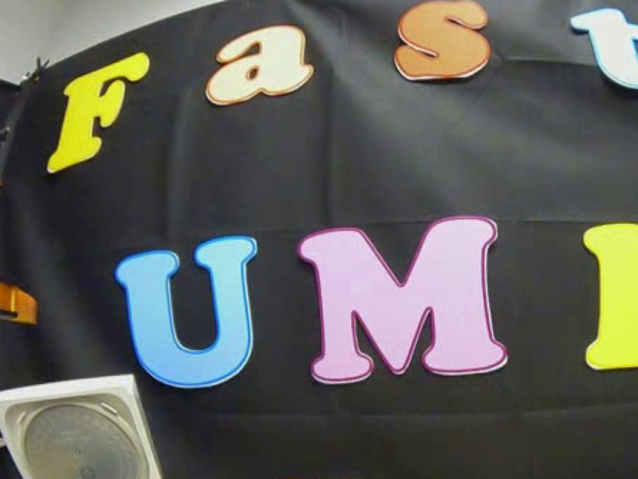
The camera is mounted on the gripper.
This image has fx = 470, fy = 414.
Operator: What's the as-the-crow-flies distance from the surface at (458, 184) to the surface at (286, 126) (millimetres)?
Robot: Estimated: 371 mm.
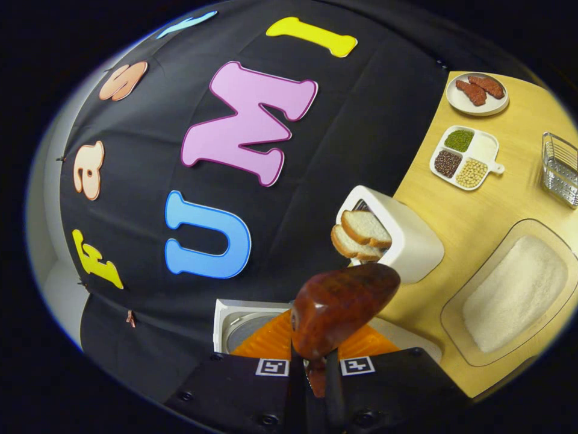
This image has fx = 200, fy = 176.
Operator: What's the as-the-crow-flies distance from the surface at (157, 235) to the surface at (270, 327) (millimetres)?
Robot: Estimated: 622 mm.
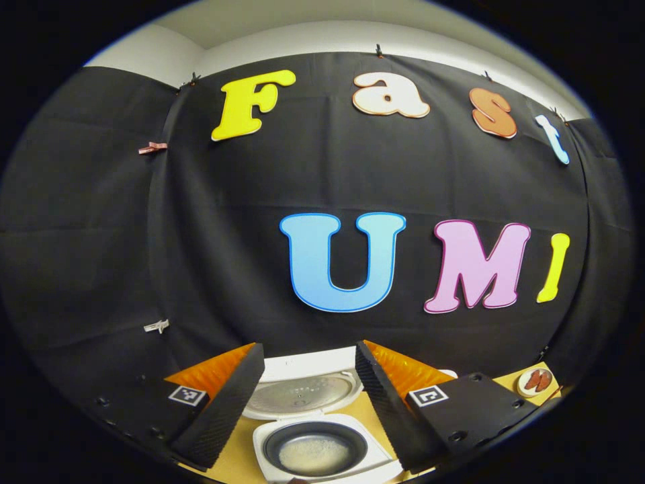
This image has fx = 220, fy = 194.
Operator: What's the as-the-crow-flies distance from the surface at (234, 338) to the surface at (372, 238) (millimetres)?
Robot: Estimated: 554 mm.
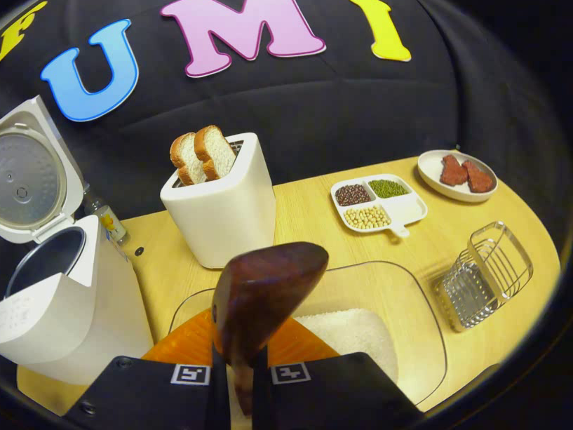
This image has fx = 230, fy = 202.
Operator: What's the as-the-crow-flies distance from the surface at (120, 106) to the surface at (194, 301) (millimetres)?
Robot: Estimated: 547 mm.
